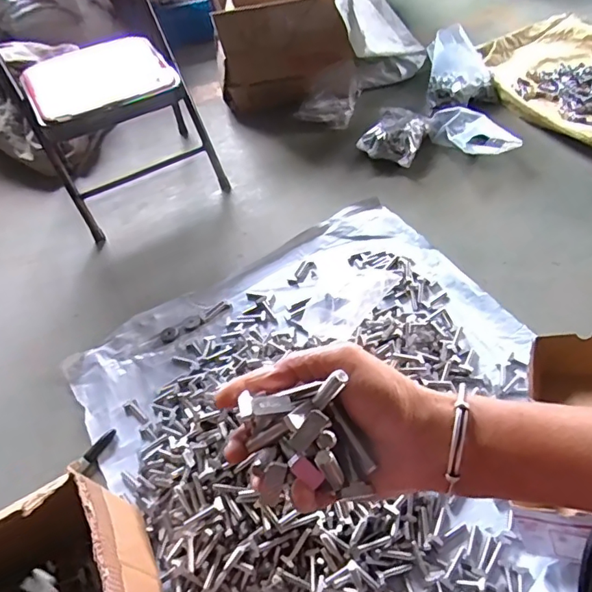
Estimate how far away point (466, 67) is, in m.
1.180
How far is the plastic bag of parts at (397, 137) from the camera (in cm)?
120.7
